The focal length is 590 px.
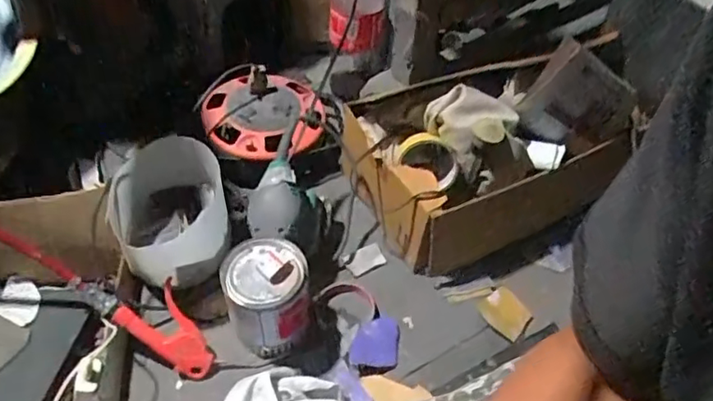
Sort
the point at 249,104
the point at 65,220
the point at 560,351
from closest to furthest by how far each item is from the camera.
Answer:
the point at 560,351, the point at 65,220, the point at 249,104

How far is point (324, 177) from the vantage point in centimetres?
100.7

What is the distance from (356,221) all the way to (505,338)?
28.8 centimetres

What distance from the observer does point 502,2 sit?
3.535 feet

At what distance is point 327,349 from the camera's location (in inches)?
32.27

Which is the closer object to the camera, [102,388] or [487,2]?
[102,388]

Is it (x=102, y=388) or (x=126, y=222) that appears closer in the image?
(x=102, y=388)

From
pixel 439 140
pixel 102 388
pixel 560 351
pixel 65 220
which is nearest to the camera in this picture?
pixel 560 351

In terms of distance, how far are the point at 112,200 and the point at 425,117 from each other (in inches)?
17.26

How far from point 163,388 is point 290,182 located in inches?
12.23

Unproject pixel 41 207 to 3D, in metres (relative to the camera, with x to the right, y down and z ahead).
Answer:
(-0.399, 0.009, 0.752)

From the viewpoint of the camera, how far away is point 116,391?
706mm

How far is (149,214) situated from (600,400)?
0.667m

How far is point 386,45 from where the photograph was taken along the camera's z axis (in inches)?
44.61

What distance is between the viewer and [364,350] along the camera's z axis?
2.600ft

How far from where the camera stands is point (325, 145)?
3.183 feet

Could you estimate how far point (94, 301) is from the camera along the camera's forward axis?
0.752 metres

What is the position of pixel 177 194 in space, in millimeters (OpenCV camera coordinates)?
(-259, -9, 862)

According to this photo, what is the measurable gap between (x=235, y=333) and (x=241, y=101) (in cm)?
38.1

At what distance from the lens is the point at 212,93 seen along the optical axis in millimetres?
957

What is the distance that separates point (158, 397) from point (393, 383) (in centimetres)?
30.0

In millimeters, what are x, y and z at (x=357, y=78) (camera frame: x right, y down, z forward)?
(2, -242, 1176)

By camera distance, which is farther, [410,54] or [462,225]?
[410,54]
